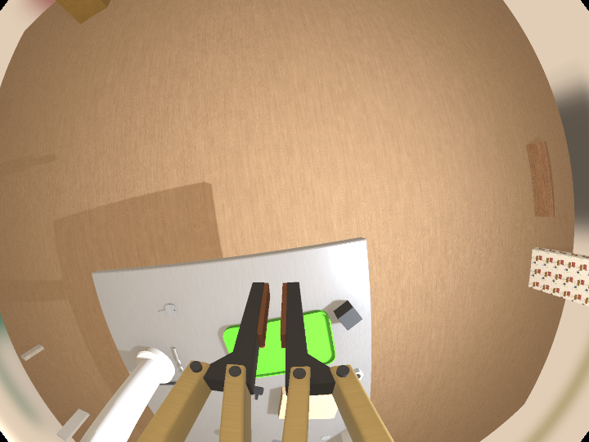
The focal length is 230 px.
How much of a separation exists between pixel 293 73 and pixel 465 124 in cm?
131.6

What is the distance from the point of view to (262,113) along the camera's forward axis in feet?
3.769

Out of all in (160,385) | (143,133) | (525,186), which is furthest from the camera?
(525,186)

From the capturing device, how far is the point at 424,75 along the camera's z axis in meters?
1.205

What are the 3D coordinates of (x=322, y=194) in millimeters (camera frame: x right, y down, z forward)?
(151, -143, 1194)

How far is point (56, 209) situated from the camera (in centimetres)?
105.6

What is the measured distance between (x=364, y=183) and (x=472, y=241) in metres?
0.988

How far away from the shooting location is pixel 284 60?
1138mm

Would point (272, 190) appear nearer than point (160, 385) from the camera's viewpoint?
No

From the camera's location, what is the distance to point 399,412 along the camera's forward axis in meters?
1.339

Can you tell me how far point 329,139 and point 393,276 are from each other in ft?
2.910

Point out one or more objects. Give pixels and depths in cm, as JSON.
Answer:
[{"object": "tray", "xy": [273, 350], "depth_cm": 36.2}, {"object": "nut", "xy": [358, 372], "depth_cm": 36.7}, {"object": "block", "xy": [348, 315], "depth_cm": 33.8}, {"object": "key", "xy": [170, 310], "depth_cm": 34.5}]

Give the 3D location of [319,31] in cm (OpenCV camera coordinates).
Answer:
(16.9, -128.4, 114.0)

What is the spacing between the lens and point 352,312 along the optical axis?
1.110ft

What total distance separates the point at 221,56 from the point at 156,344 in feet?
4.941

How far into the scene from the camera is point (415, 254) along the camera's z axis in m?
1.253

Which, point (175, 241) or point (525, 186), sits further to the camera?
point (525, 186)

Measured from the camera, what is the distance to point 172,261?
115.3cm
